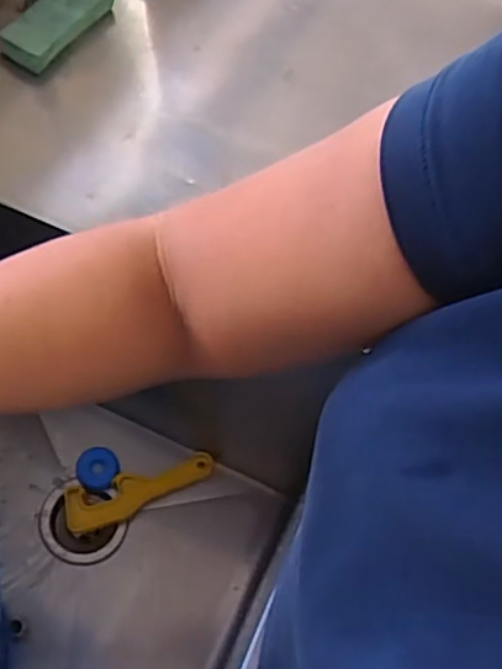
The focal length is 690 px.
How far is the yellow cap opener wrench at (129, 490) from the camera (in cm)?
91.8
